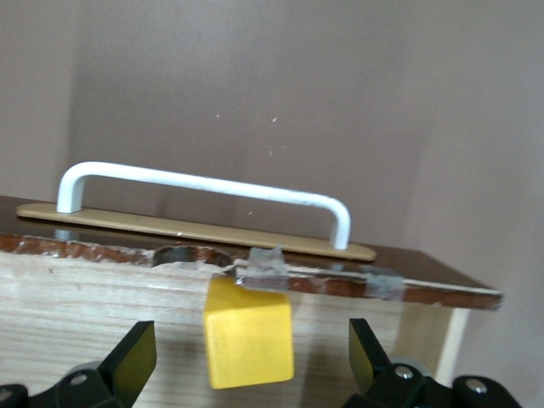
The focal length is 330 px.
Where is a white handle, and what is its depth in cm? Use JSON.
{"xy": [72, 183], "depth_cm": 17.7}
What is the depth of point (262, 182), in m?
0.338
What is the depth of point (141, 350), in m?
0.133
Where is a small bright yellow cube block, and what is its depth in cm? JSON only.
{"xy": [248, 331], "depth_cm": 17.9}
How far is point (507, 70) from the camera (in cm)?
33.7
